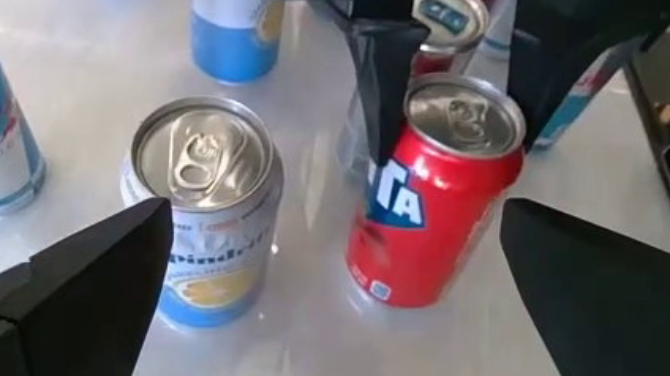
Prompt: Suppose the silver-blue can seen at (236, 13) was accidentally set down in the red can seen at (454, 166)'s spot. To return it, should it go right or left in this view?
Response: Left.

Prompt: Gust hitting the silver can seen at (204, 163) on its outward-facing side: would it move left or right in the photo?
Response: Right.

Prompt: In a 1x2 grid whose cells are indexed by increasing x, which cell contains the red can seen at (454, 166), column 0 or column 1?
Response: Column 1.

